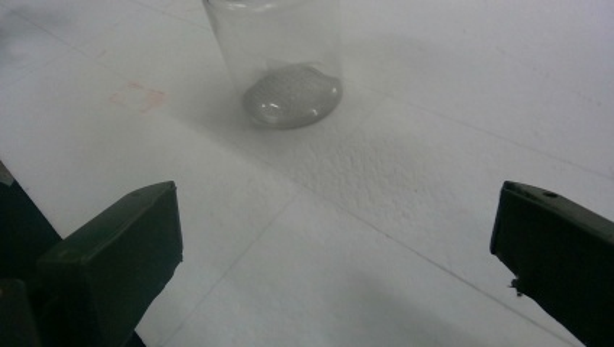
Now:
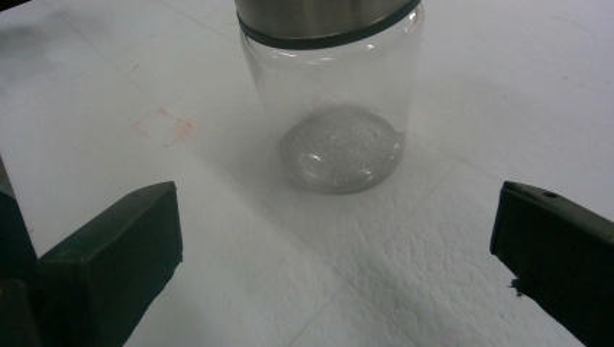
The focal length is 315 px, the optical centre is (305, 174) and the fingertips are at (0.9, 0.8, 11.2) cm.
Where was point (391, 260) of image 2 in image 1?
[336, 168]
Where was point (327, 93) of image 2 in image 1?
[275, 45]
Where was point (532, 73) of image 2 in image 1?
[440, 29]
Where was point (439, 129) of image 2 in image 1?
[369, 75]
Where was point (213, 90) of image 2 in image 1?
[179, 64]
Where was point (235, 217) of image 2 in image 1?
[210, 155]
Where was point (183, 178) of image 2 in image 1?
[161, 133]
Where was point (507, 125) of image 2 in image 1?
[422, 68]
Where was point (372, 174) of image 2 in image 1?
[318, 111]
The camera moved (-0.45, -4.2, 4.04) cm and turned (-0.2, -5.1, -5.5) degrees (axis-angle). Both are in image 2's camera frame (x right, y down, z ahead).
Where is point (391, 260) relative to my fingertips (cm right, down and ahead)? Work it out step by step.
In image 1: (336, 168)
Lens distortion: small
Corrected for the turn = (336, 168) rotated by (0.2, 5.1, 5.5) degrees = (365, 171)
Shift in y = 171 - 260 = -89 px
Pixels from centre = 171 - 174 = -3 px
Depth = (focal length * move down - pixels from centre * move ahead) / shift = (315 * (-4.2) - (-3) * 4.04) / (-89) = (-1323 - (-12.12)) / (-89) = -1310.88 / (-89) = 14.7 cm
Right of the camera = (x - centre x) * depth / focal length = (391 - 305) * 14.7 / 315 = 4.0 cm
Down from the camera = (y - centre y) * depth / focal length = (260 - 174) * 14.7 / 315 = 4.0 cm
From the fingertips = (right, down, depth) - fingertips = (4.0, 4.0, 14.7) - (0.9, 0.8, 11.2) = (3.1, 3.2, 3.5) cm
Between the fingers? no
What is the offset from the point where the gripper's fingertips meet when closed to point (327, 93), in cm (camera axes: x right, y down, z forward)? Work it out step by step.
In image 1: (275, 45)
Lens distortion: small
Corrected for the turn = (275, 45) rotated by (0.2, 5.1, 5.5) degrees = (316, 43)
Shift in y = 43 - 93 = -50 px
Pixels from centre = 43 - 174 = -131 px
Depth = (focal length * move down - pixels from centre * move ahead) / shift = (315 * (-4.2) - (-131) * 4.04) / (-50) = (-1323 - (-529.24)) / (-50) = -793.76 / (-50) = 15.9 cm
Right of the camera = (x - centre x) * depth / focal length = (327 - 305) * 15.9 / 315 = 1.1 cm
Down from the camera = (y - centre y) * depth / focal length = (93 - 174) * 15.9 / 315 = -4.1 cm
From the fingertips = (right, down, depth) - fingertips = (1.1, -4.1, 15.9) - (0.9, 0.8, 11.2) = (0.2, -4.9, 4.7) cm
Between the fingers? no
